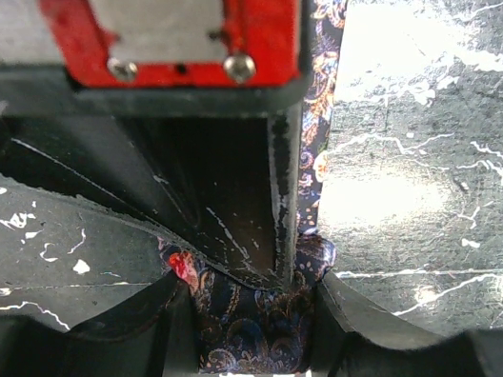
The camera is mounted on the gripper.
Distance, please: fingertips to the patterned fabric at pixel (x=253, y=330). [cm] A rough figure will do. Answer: 4 centimeters
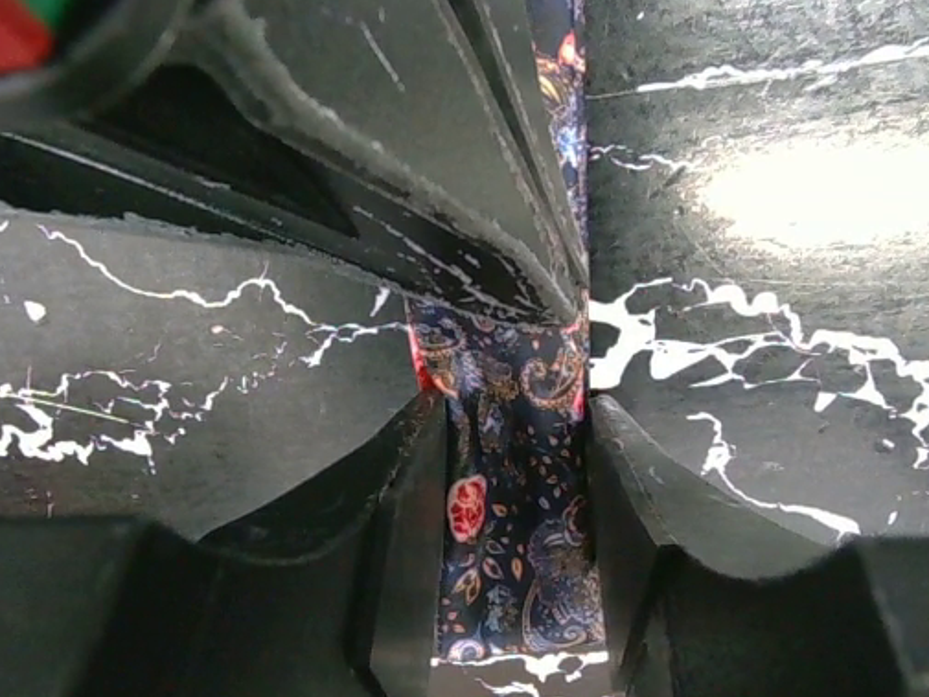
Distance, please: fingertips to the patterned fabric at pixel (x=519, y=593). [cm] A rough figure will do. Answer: 4 centimeters
